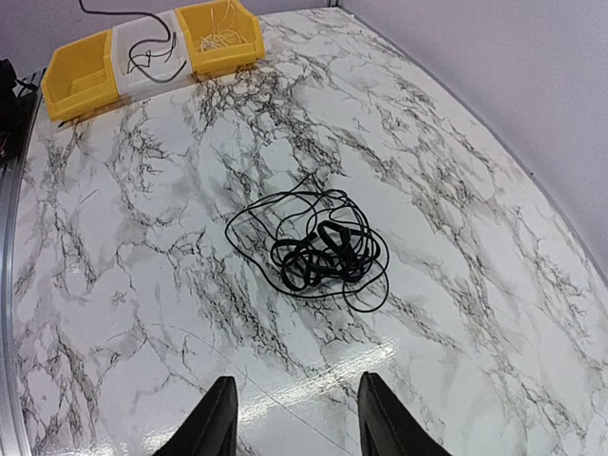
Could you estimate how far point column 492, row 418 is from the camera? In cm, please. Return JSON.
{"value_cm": 23.3}
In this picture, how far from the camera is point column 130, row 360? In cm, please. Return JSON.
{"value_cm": 25.4}
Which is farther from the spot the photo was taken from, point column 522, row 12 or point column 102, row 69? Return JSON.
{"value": "point column 102, row 69"}
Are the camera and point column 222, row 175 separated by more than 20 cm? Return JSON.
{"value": true}
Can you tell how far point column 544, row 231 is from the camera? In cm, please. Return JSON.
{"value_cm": 35.1}
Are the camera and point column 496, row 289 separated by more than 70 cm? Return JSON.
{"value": false}
